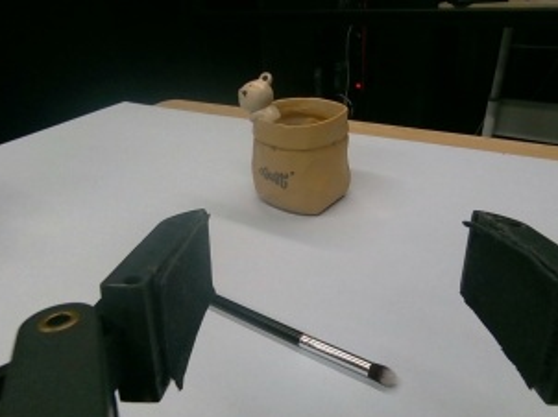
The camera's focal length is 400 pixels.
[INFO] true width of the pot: 7.5 centimeters
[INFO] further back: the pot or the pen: the pot
